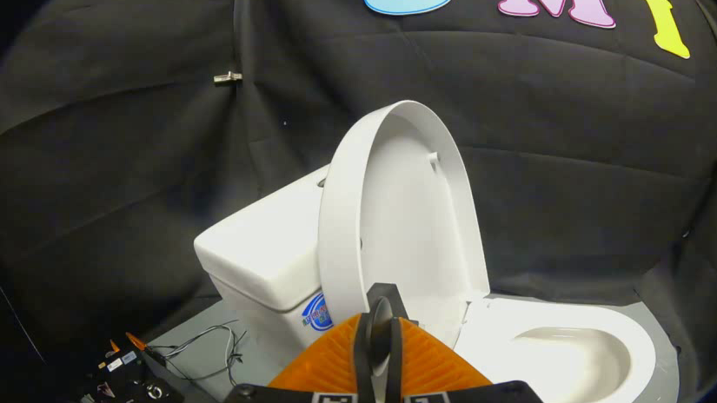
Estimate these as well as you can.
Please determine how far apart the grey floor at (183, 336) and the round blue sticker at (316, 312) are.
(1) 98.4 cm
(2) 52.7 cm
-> 1
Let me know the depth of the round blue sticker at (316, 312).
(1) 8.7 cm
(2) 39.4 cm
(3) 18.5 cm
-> 3
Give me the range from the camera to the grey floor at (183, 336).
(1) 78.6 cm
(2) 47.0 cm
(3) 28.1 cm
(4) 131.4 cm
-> 1
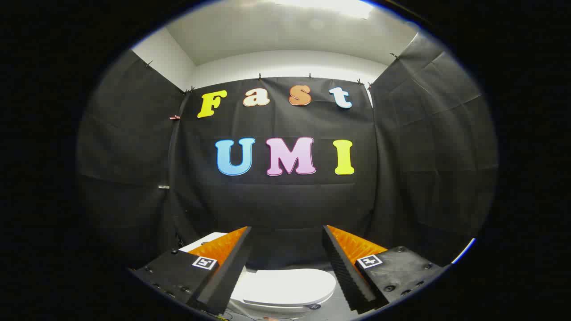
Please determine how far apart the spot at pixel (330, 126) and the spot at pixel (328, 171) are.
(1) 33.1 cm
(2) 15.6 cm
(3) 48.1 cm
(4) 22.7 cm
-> 3
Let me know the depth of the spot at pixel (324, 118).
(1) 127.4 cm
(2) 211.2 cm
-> 1
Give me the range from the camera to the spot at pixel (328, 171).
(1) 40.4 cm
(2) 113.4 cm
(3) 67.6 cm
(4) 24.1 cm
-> 2
